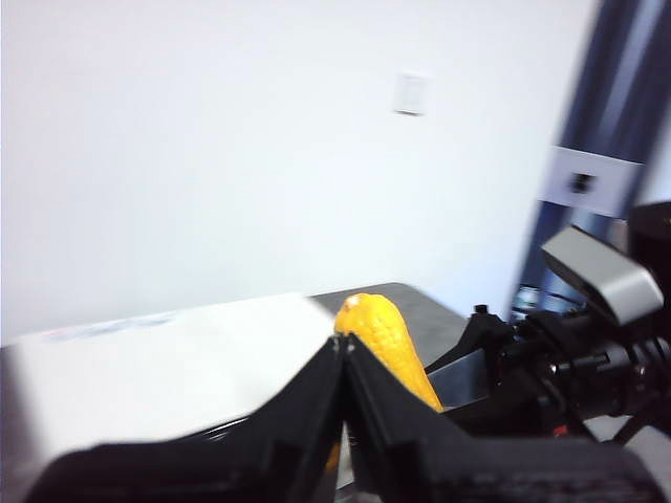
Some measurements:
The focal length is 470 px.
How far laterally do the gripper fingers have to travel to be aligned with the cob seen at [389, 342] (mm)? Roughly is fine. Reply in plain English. It comes to 14 mm right.
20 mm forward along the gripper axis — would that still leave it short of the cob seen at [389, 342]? Yes
